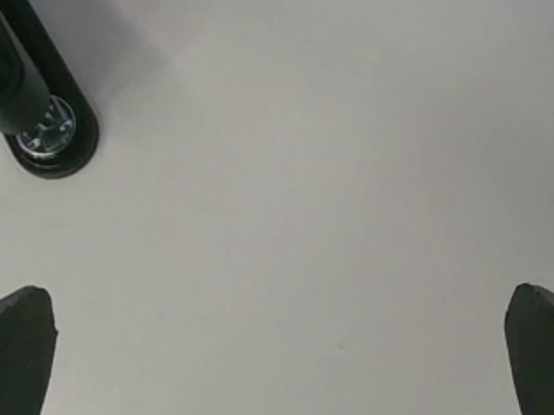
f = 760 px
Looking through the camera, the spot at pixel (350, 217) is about 34.2cm away.
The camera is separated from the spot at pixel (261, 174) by 34.9cm.
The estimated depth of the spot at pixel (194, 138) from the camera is 35.4cm.
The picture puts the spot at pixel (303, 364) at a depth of 33.4cm.
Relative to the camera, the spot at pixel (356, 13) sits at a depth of 35.8cm.
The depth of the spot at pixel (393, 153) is 34.6cm.
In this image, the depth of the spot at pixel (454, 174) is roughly 34.2cm.
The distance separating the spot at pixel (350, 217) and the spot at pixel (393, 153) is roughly 3.5cm.
